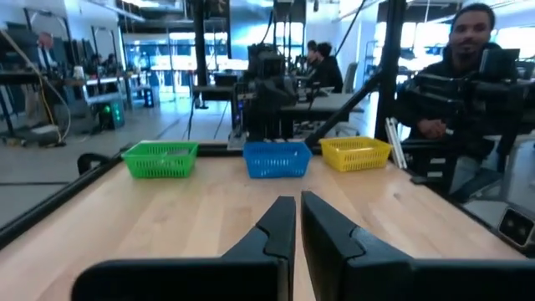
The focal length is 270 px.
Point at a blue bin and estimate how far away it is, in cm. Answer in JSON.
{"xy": [276, 160], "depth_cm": 59.2}
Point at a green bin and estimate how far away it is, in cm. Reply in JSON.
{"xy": [155, 159], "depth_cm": 60.2}
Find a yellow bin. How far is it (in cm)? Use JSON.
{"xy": [354, 154], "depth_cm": 63.0}
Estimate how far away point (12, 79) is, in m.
3.195
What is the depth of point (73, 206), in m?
0.485
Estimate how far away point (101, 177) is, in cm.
60.8
